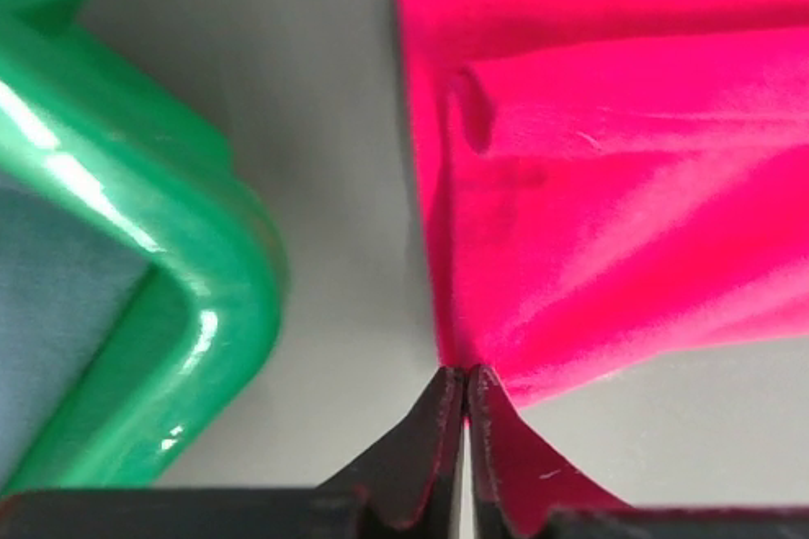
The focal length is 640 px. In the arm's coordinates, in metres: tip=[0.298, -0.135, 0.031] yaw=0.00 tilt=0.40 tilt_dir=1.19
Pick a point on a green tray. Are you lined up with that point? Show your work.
Green tray: at (30, 93)
Going straight down, the gripper lands at: (458, 354)
Gap right in the image ≈ -0.052 m
Gap up in the image ≈ 0.076 m
Image right, in the arm's axes = (cos(yaw), sin(yaw)) = (cos(0.00), sin(0.00)) = (1.000, 0.000)
Image up, in the arm's axes = (-sin(yaw), cos(yaw)) = (0.000, 1.000)
Move = gap right × image right + gap up × image up = -0.052 × (1.000, 0.000) + 0.076 × (0.000, 1.000) = (-0.052, 0.076) m
Target = tip + move = (0.298, -0.135) + (-0.052, 0.076) = (0.246, -0.059) m
Length of the move = √((-0.052)² + 0.076²) = 0.092 m
Lined up (within 0.02 m)? 0.092 ≥ 0.02, so no
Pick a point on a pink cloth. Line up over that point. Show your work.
Pink cloth: at (693, 118)
Going straight down, the gripper lands at: (458, 354)
Gap right in the image ≈ 0.049 m
Gap up in the image ≈ 0.057 m
Image right, in the arm's axes = (cos(yaw), sin(yaw)) = (cos(0.00), sin(0.00)) = (1.000, 0.000)
Image up, in the arm's axes = (-sin(yaw), cos(yaw)) = (0.000, 1.000)
Move = gap right × image right + gap up × image up = 0.049 × (1.000, 0.000) + 0.057 × (0.000, 1.000) = (0.049, 0.057) m
Target = tip + move = (0.298, -0.135) + (0.049, 0.057) = (0.347, -0.078) m
Length of the move = √(0.049² + 0.057²) = 0.075 m
Lined up already (within 0.02 m)? 0.075 ≥ 0.02, so no
